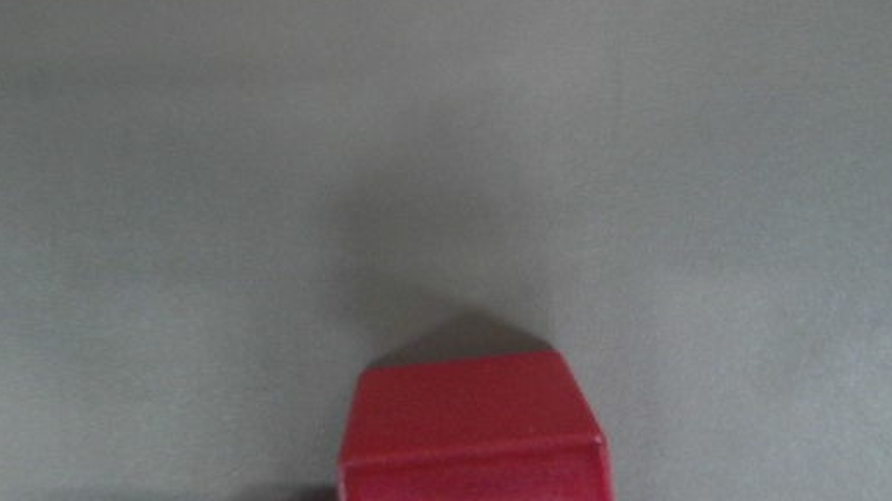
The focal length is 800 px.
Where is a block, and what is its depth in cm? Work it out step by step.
Pixel: (476, 456)
Endpoints: (341, 453), (605, 453)
Size in the image = 605 - 341 = 264 px
Actual size ≈ 4.6 cm
Depth = focal length * actual size / size in the image = 800 * 4.6 / 264 = 13.9 cm
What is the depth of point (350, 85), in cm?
18.9
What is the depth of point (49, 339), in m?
0.192
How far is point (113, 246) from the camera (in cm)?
19.1
